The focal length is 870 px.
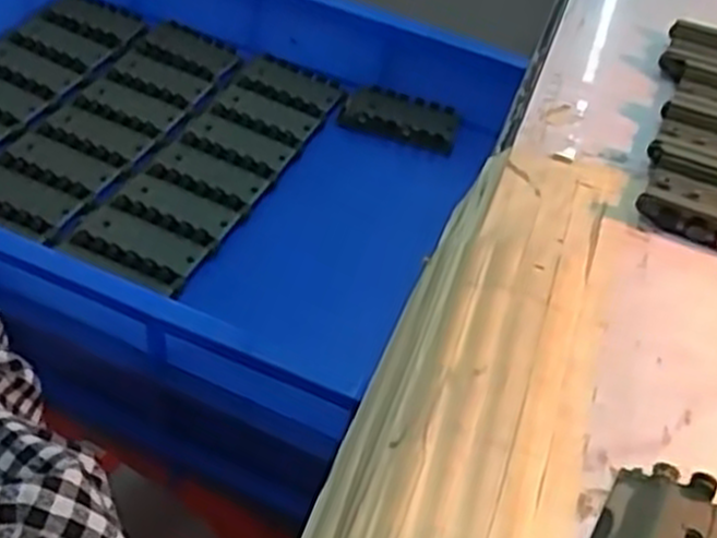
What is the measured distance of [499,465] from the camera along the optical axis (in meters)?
0.293

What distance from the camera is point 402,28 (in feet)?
2.301

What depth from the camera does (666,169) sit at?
414 millimetres

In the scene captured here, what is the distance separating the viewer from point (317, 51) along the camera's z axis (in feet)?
2.433

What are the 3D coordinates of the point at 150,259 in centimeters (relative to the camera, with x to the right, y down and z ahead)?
(-13.7, -0.7, 56.8)

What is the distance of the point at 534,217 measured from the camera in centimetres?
39.4

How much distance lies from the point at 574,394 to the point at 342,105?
460mm

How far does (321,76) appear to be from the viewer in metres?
0.748

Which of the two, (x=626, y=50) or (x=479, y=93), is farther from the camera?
(x=479, y=93)

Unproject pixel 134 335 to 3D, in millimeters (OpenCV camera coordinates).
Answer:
(-134, 40, 517)

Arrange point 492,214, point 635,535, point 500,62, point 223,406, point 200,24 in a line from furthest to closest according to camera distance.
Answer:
point 200,24
point 500,62
point 223,406
point 492,214
point 635,535

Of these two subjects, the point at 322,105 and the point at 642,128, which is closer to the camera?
the point at 642,128

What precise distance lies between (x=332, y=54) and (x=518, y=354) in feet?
1.542

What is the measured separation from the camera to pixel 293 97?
71.5 cm

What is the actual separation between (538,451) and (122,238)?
14.22 inches

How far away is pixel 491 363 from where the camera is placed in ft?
1.060

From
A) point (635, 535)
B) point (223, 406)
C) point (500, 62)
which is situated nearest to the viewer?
point (635, 535)

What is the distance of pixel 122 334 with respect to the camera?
0.521 metres

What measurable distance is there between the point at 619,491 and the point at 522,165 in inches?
6.90

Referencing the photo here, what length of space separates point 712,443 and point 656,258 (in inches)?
3.83

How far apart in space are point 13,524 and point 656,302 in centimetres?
26.3

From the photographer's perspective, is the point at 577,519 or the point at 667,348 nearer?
the point at 577,519

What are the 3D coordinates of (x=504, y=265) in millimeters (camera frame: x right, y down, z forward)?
(60, -2, 361)
